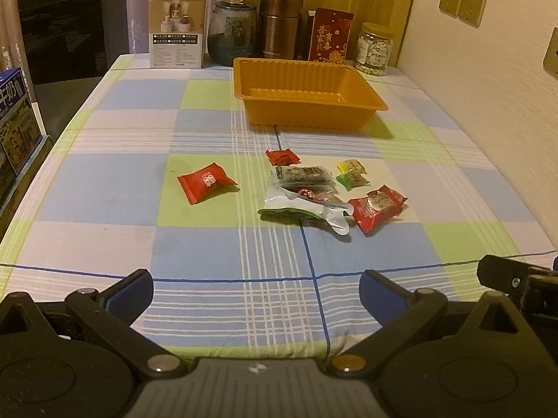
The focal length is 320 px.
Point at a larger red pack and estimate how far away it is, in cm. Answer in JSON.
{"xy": [378, 205], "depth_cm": 37.6}
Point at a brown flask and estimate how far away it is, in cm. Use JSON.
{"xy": [280, 25], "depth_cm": 70.1}
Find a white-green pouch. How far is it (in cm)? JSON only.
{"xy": [304, 210], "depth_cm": 36.7}
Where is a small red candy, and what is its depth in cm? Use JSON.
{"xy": [283, 157], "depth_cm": 46.4}
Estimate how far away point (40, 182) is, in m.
0.39
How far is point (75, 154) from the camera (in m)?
0.45
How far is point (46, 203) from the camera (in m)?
0.36
